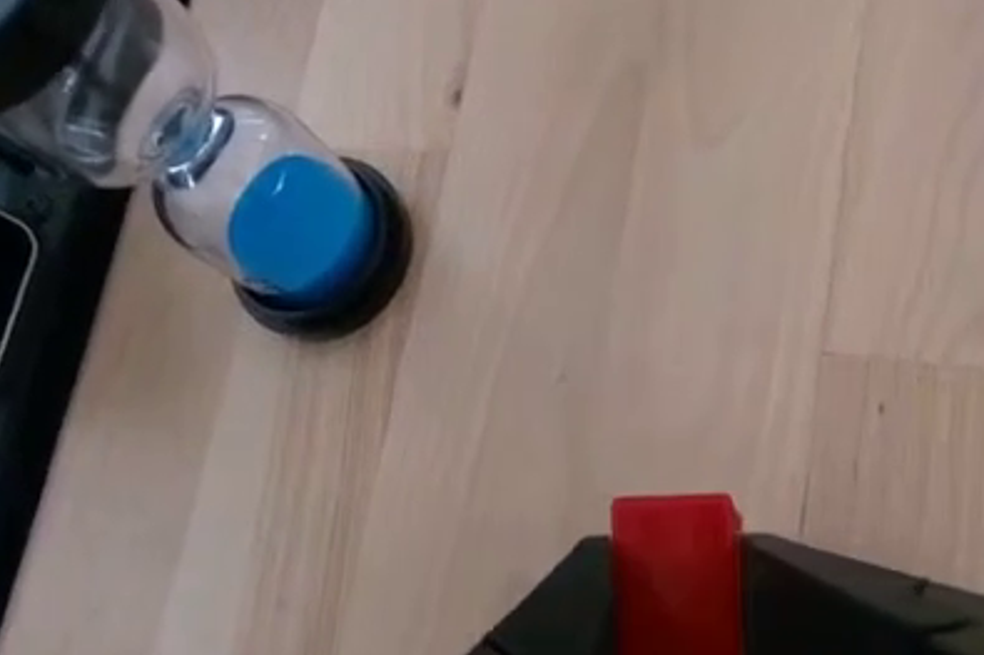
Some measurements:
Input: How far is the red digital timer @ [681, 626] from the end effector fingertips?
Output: Approx. 11 millimetres.
